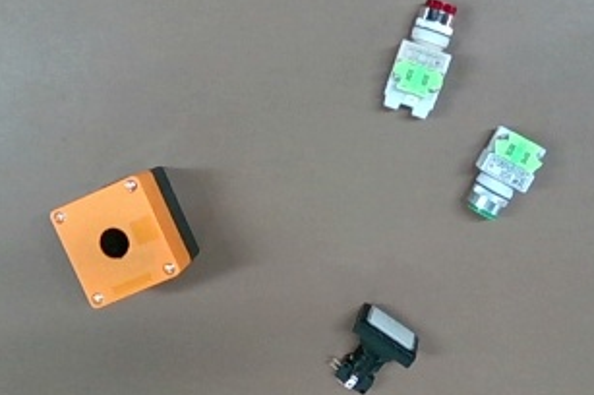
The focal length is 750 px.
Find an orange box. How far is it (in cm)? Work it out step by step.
Location: (128, 239)
Endpoints: (69, 262), (183, 213)
Span in pixels = √((183 - 69)² + (262 - 213)²) = 124 px
Actual span ≈ 8.9 cm
Depth = focal length · actual span / span in pixels = 750 · 8.9 / 124 = 53.8 cm
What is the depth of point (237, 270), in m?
0.586
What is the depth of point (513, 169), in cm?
53.3
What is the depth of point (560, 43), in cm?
54.8
